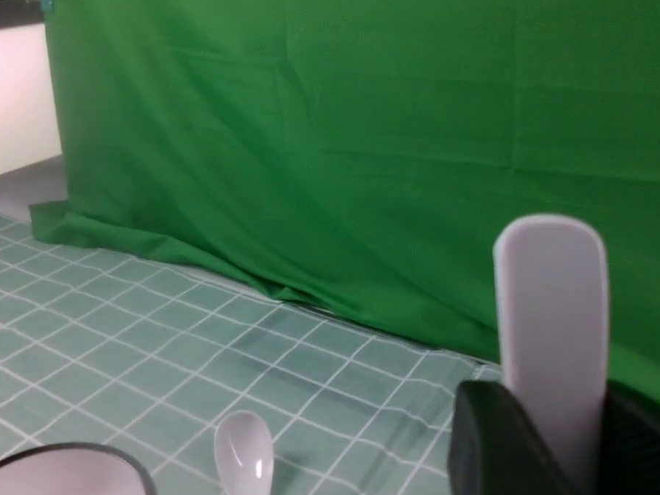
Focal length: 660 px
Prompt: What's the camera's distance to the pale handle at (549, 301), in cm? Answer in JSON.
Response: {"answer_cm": 10.8}

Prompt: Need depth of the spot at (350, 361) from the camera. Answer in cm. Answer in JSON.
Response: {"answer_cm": 52.3}

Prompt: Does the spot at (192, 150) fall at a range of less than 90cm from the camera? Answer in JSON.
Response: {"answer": true}

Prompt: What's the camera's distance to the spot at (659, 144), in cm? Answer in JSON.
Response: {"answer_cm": 41.3}

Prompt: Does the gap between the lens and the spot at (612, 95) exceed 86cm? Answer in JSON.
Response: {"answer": false}

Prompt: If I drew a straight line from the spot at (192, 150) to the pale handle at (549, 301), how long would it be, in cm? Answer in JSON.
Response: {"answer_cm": 55.6}

